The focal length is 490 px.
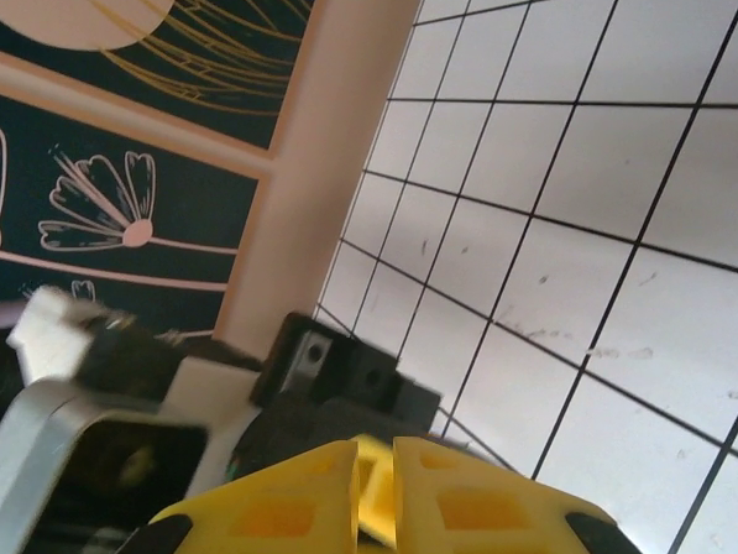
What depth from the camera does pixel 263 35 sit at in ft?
2.108

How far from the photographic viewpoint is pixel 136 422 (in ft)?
0.354

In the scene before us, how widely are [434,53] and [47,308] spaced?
22.60 inches

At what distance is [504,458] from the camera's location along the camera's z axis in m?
0.402

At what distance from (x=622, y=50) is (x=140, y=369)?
42.7cm

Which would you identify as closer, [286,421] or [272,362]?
[286,421]

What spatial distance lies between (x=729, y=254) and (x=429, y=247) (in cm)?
28.2

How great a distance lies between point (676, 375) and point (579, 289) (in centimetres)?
9.3

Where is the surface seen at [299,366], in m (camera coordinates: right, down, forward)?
(-0.023, 0.029, 0.160)

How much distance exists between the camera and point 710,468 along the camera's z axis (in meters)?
0.287

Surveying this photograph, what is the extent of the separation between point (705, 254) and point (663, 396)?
3.76 inches

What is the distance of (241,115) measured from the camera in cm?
65.7

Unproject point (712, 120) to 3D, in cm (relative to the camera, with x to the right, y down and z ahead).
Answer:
(22.9, -10.4, 32.5)

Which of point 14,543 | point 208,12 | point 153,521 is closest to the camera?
point 153,521

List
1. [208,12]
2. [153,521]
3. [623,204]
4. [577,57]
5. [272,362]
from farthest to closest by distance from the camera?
[208,12] > [577,57] > [623,204] > [272,362] > [153,521]

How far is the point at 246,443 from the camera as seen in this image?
150 mm

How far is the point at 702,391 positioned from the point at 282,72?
1.974 ft

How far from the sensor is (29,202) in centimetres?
56.3

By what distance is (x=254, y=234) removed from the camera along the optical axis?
70.8 cm

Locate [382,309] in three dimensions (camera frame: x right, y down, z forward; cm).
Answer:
(1.6, 3.9, 58.1)

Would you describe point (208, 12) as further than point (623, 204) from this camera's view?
Yes

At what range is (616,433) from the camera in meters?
0.334

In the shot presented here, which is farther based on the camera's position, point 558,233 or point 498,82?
point 498,82
